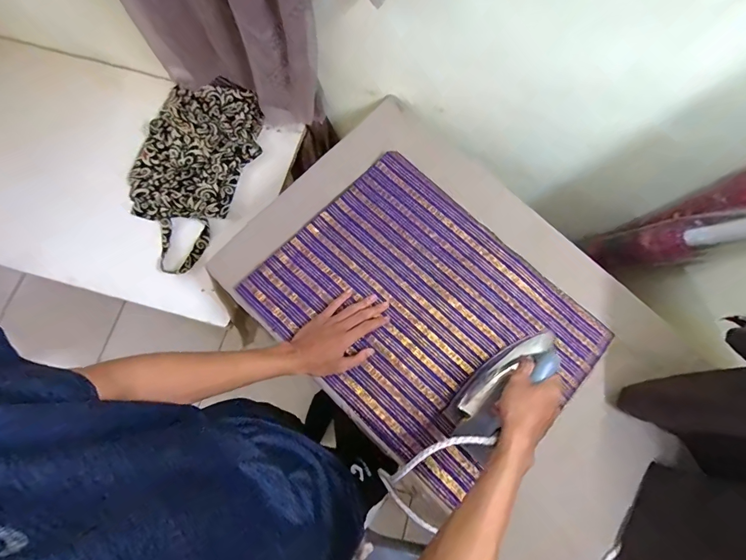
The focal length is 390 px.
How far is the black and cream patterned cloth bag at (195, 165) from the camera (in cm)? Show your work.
Endpoints: (255, 95), (160, 270)
Physical span ≈ 41.3 cm
Apparent span = √((255 - 160)² + (270 - 95)²) = 199 px
Depth = focal length · physical span / apparent span = 390 · 41.3 / 199 = 80.9 cm
